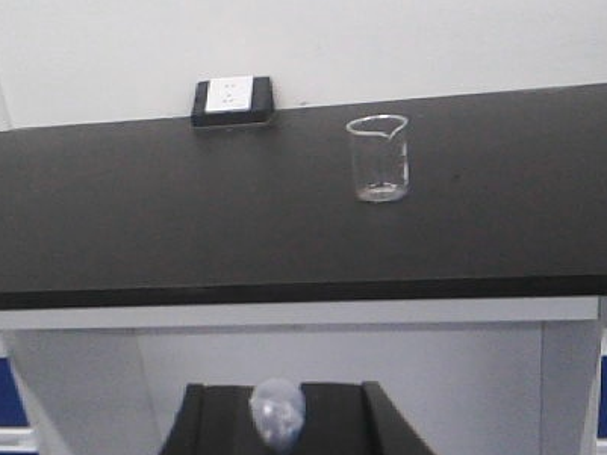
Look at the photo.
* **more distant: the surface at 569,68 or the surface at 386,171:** The surface at 569,68.
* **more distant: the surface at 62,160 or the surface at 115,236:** The surface at 62,160.
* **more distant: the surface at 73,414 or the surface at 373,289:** The surface at 73,414.
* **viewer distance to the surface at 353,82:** 141 cm.
